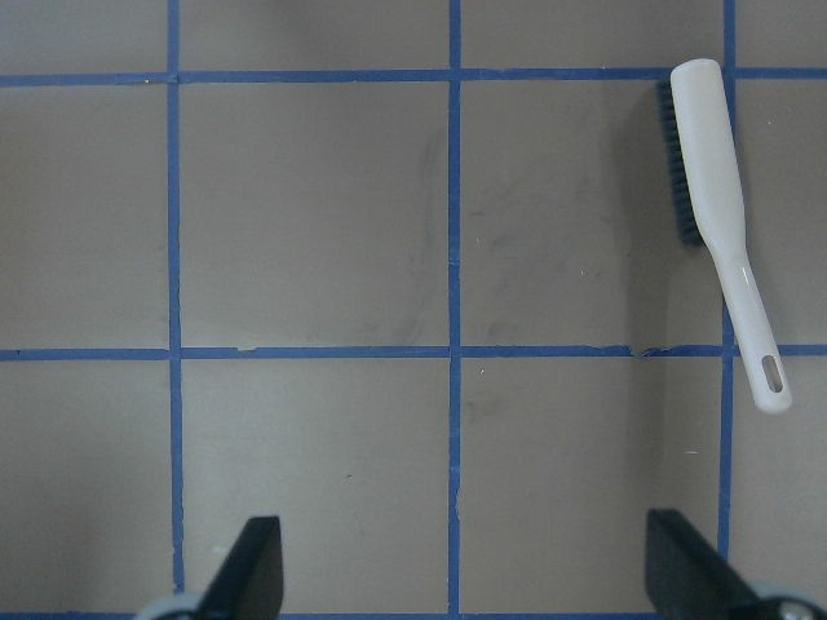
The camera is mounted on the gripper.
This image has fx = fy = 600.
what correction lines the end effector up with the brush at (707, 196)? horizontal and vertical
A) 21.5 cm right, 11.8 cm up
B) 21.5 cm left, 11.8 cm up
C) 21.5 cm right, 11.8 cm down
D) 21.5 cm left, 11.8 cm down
A
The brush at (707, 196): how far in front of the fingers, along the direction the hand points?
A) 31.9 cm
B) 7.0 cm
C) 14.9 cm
A
